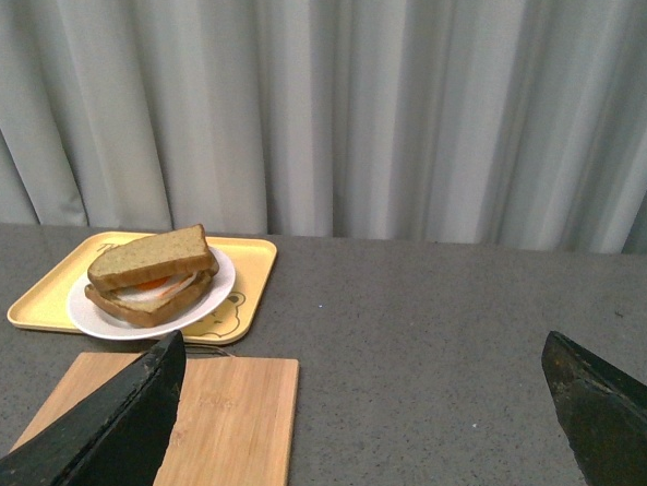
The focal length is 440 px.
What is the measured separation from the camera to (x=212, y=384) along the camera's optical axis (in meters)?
0.435

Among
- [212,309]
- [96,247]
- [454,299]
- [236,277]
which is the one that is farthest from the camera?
[96,247]

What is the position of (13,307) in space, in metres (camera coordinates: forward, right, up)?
(0.549, -0.398, -0.083)

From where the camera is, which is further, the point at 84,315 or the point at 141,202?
the point at 141,202

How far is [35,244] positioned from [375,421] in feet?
2.091

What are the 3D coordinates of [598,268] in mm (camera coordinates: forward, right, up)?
(652, 414, -38)

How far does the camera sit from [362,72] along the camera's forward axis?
632mm

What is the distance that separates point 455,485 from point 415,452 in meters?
0.041

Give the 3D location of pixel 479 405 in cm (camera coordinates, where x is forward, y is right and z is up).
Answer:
(43.1, 15.5, -16.2)

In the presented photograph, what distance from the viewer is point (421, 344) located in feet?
1.662

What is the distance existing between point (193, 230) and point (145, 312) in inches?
4.97

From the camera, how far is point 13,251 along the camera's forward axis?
698 mm

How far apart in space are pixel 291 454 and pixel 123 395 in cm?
34.7

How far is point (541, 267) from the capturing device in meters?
0.657

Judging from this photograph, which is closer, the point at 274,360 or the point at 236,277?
the point at 274,360

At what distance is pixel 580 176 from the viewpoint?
667 mm

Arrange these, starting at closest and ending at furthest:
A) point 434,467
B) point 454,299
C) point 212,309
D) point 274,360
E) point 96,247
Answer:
point 434,467
point 274,360
point 212,309
point 454,299
point 96,247

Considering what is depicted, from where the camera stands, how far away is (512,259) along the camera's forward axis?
676 mm

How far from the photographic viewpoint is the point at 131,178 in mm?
694

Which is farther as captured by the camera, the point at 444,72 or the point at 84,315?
the point at 444,72

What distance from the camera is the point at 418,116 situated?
65.7cm

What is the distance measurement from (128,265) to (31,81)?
355 mm

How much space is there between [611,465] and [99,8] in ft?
2.237
